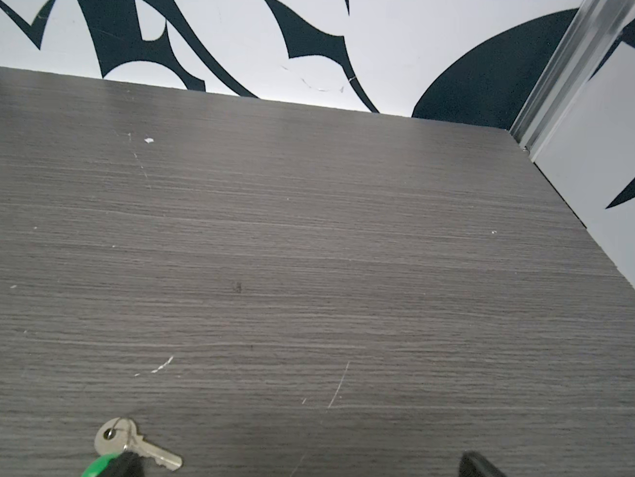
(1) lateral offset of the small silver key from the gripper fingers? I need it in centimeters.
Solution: Left 8.4 cm.
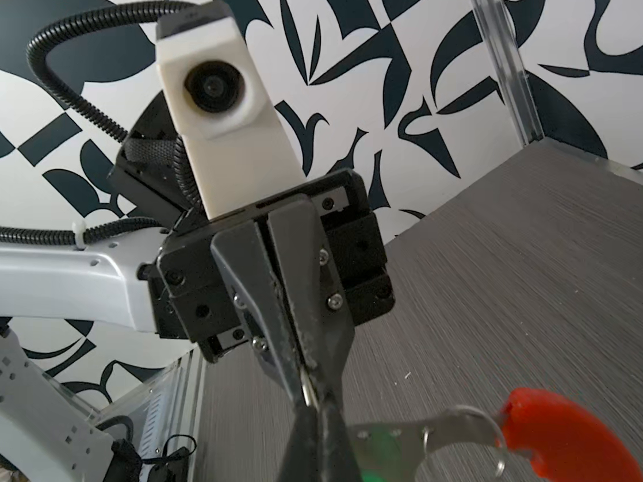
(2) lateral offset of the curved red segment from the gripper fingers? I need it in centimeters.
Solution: Right 7.5 cm.
